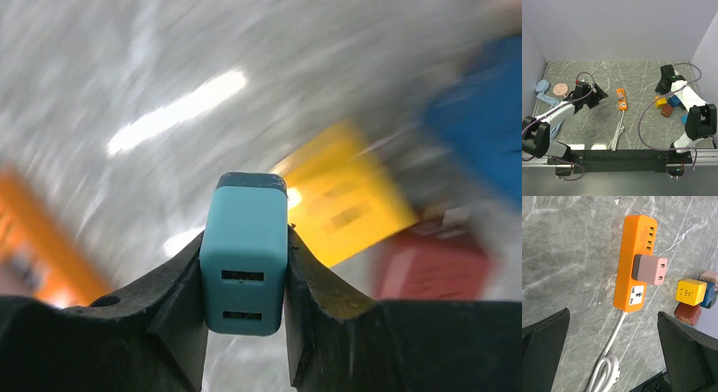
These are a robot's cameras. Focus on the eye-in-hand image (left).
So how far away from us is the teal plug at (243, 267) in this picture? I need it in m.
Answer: The depth is 0.102 m.
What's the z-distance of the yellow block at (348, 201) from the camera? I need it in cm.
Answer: 18.0 cm.
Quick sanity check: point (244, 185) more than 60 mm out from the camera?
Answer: Yes.
